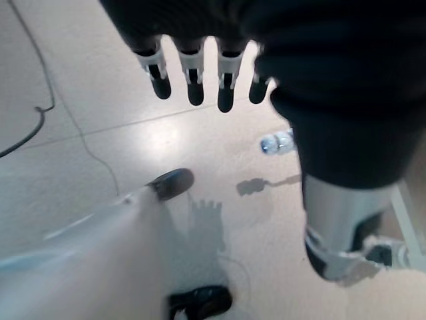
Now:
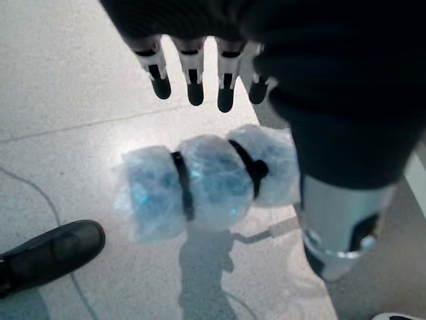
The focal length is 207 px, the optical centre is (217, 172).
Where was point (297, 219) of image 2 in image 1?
hidden
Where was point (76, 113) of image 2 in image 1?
[175, 107]
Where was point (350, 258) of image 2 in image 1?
on the gripper
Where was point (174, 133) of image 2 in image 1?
[235, 121]
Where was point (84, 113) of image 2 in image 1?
[180, 107]
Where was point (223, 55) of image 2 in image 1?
on the gripper
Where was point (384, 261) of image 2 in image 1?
hidden
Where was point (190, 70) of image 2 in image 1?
on the gripper
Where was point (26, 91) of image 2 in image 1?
[144, 92]
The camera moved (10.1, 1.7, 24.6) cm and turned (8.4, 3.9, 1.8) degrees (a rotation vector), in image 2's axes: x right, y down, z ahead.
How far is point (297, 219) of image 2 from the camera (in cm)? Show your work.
Same point in image 1: hidden, so can't triangulate
Estimated depth ≈ 43.8 cm
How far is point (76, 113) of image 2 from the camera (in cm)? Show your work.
Same point in image 1: (175, 107)
Lens distortion: small
With the camera's turn undone = (175, 107) rotated by (-8.4, -3.9, -1.8) degrees = (160, 140)
Parallax in x = 160 − 76 = 84 px
Pixels from centre = 160 − 217 = -57 px
Depth = (focal length × move right − pixels from centre × move ahead) / parallax = (207 × 10.1 − (-57) × 24.6) / 84 = (2090.7 − (-1402.2)) / 84 = 3492.9 / 84 = 41.6 cm
